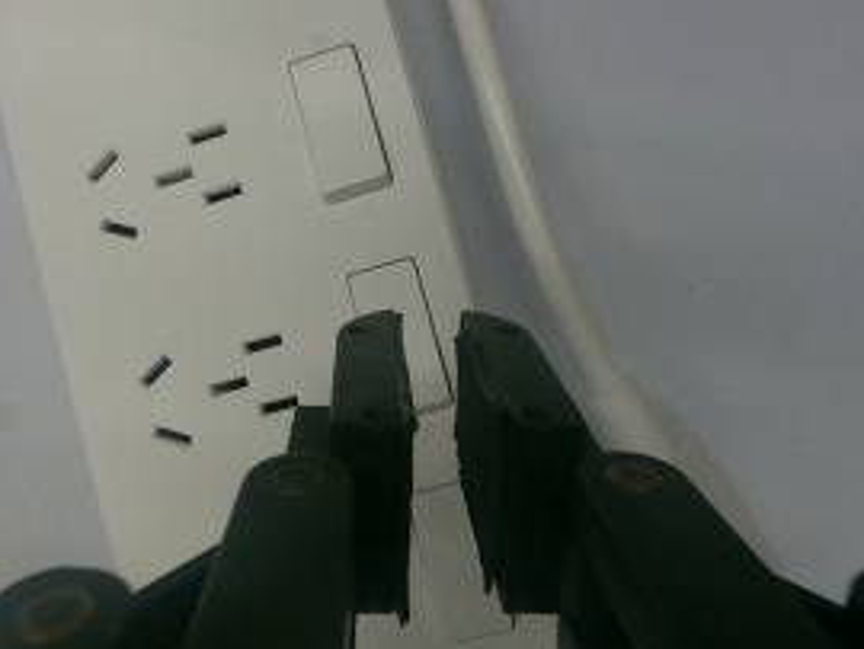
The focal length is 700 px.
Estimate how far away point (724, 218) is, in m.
0.151
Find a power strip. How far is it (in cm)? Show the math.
Position in the image: (235, 199)
Edge pixels: (59, 331), (454, 234)
Apparent size = √((454 − 59)² + (331 − 234)²) = 407 px
True size ≈ 8.4 cm
Depth = focal length × true size ÷ apparent size = 700 × 8.4 ÷ 407 = 14.4 cm
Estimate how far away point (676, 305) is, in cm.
15.3
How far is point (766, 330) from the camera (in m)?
0.150
